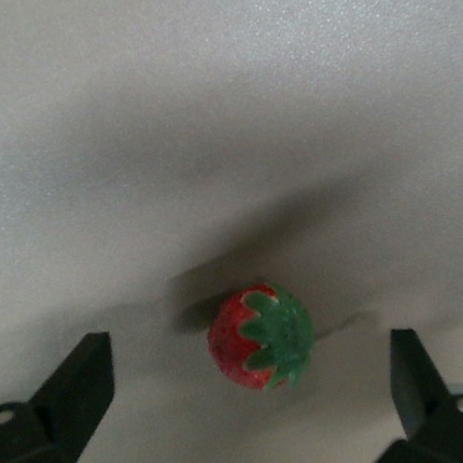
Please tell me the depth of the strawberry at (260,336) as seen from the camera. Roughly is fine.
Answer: 14 centimeters.
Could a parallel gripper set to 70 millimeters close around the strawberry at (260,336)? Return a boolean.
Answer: True
